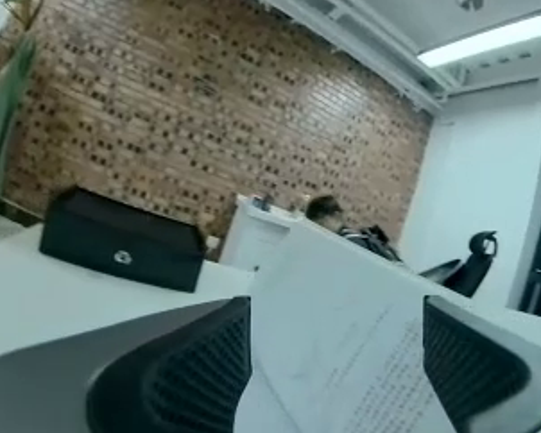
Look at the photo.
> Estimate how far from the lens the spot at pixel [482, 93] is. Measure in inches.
approx. 78.2 inches
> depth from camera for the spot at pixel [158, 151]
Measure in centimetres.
approx. 195.0 centimetres
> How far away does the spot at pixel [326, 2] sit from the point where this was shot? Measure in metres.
approx. 1.944 metres
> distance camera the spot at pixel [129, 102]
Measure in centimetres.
approx. 181.9 centimetres
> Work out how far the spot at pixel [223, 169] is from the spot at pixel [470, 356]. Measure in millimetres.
approx. 2121 millimetres
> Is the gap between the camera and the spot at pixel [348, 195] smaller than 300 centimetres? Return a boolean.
true
